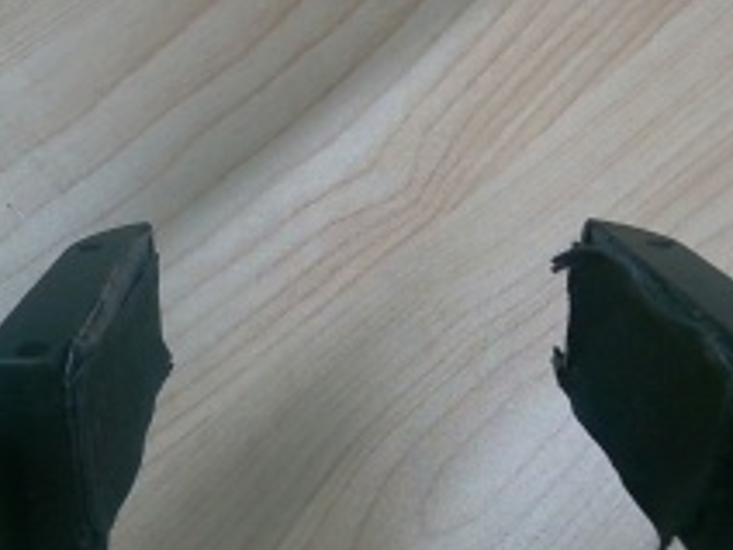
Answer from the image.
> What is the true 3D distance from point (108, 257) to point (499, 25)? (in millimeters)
Roughly 122 millimeters in a straight line.
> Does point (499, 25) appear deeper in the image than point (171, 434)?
yep
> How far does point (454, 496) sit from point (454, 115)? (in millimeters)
It's about 84 millimeters.
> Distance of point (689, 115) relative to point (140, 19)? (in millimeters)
Somewhere around 130 millimeters.
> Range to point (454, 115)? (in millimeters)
Roughly 173 millimeters.
